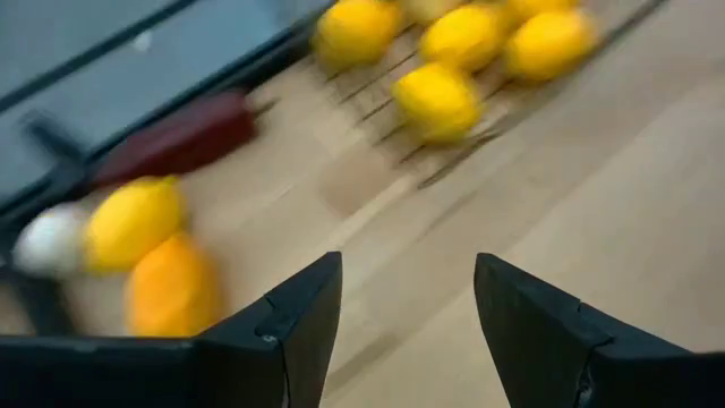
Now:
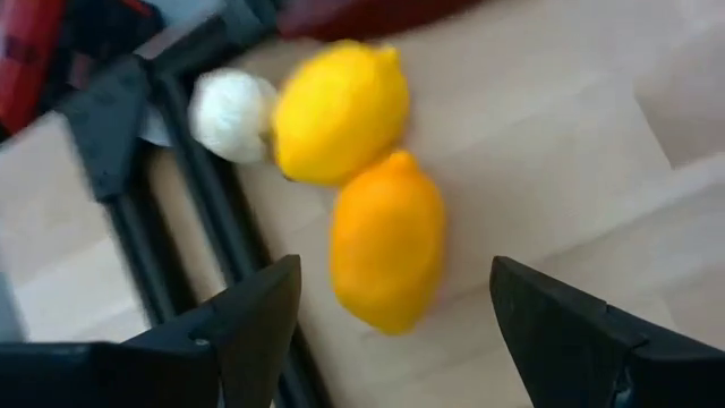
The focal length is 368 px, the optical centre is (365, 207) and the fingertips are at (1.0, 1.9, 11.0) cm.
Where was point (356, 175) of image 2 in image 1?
[145, 254]
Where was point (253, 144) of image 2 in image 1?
[69, 257]
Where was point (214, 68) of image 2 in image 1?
[39, 212]
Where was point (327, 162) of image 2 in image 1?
[124, 251]
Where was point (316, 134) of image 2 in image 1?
[115, 234]
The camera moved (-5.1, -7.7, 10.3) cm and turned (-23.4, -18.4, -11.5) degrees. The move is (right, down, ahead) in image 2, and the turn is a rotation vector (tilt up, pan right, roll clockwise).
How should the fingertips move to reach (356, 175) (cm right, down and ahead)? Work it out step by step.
Same point in image 1: (145, 254)
Lens distortion: small
Without the rotation = (145, 254) rotated by (23.4, 18.4, 11.5) degrees = (288, 73)
Parallax in y = 73 - 175 = -102 px
Pixels from centre = 73 - 207 = -134 px
Depth = (focal length · move down - pixels from centre · move ahead) / parallax = (368 · (-7.7) - (-134) · 10.3) / (-102) = (-2833.6 - (-1380.2)) / (-102) = -1453.4 / (-102) = 14.2 cm
Right of the camera = (x - centre x) · depth / focal length = (356 - 365) · 14.2 / 368 = -0.3 cm
Down from the camera = (y - centre y) · depth / focal length = (175 - 207) · 14.2 / 368 = -1.2 cm
From the fingertips = (right, down, depth) - fingertips = (-0.3, -1.2, 14.2) - (1.0, 1.9, 11.0) = (-1.3, -3.1, 3.2) cm
Between the fingers? no
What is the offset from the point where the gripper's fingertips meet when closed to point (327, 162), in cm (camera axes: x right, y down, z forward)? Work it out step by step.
Same point in image 1: (124, 251)
Lens distortion: small
Without the rotation = (124, 251) rotated by (23.4, 18.4, 11.5) degrees = (271, 67)
Parallax in y = 67 - 162 = -95 px
Pixels from centre = 67 - 207 = -140 px
Depth = (focal length · move down - pixels from centre · move ahead) / parallax = (368 · (-7.7) - (-140) · 10.3) / (-95) = (-2833.6 - (-1442)) / (-95) = -1391.6 / (-95) = 14.6 cm
Right of the camera = (x - centre x) · depth / focal length = (327 - 365) · 14.6 / 368 = -1.5 cm
Down from the camera = (y - centre y) · depth / focal length = (162 - 207) · 14.6 / 368 = -1.8 cm
From the fingertips = (right, down, depth) - fingertips = (-1.5, -1.8, 14.6) - (1.0, 1.9, 11.0) = (-2.5, -3.7, 3.6) cm
Between the fingers? no
